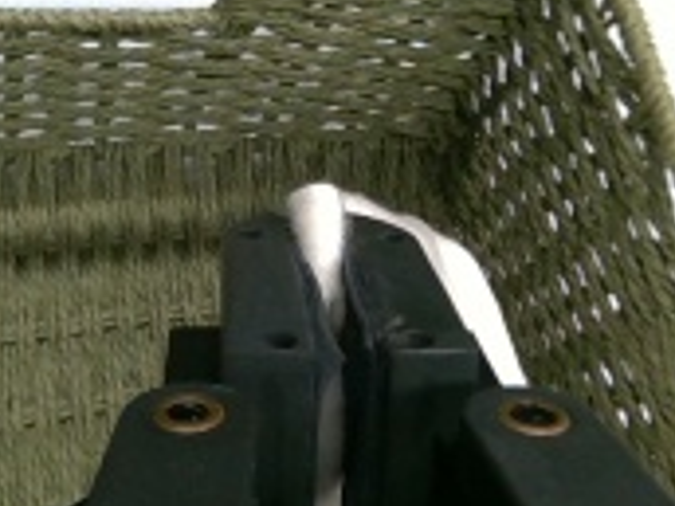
<question>Is the surface at (606, 33) out past 50 centimetres from the camera?
[A] Yes [B] No</question>
<answer>B</answer>
<question>Looking at this photo, would you say the surface at (519, 464) is nearer to the camera than the surface at (80, 1)?
[A] Yes [B] No</question>
<answer>A</answer>
<question>What depth does the camera see the surface at (56, 143) at?
[A] 27.0 centimetres [B] 46.1 centimetres [C] 15.8 centimetres [D] 78.7 centimetres</question>
<answer>A</answer>
<question>I need the actual distance from the surface at (56, 143) to the surface at (606, 33), not the on-screen one.
[A] 16.6 centimetres [B] 31.2 centimetres</question>
<answer>A</answer>
<question>Of the surface at (574, 198) and the surface at (139, 147), which sits deeper in the scene?
[A] the surface at (139, 147) [B] the surface at (574, 198)</question>
<answer>A</answer>
<question>Estimate the true distance between the surface at (139, 147) and the surface at (519, 464).
[A] 49.7 centimetres [B] 106.0 centimetres [C] 23.3 centimetres</question>
<answer>C</answer>
<question>How far into the scene is the surface at (49, 358), counting from the camera?
[A] 91.4 centimetres [B] 47.7 centimetres [C] 13.0 centimetres [D] 24.9 centimetres</question>
<answer>D</answer>
